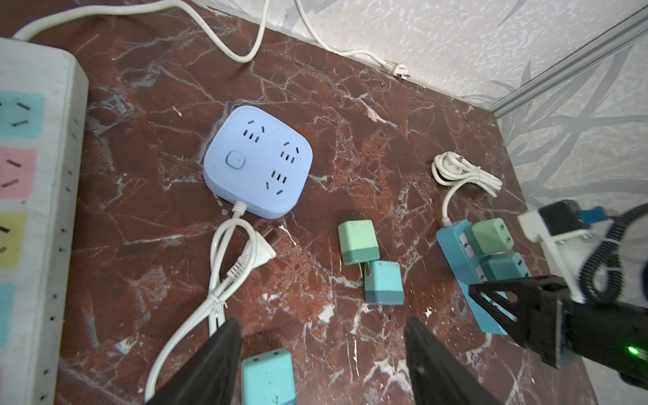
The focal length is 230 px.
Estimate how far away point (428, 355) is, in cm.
7.4
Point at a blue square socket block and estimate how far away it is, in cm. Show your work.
Location: (383, 281)
Endpoints: (364, 282), (402, 282)
Apparent span = 402 - 364 = 38 px
Actual span ~ 4.5 cm
Depth = focal length * actual span / apparent span = 230 * 4.5 / 38 = 27.2 cm
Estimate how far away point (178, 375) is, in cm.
6.5
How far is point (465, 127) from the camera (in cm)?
51.5
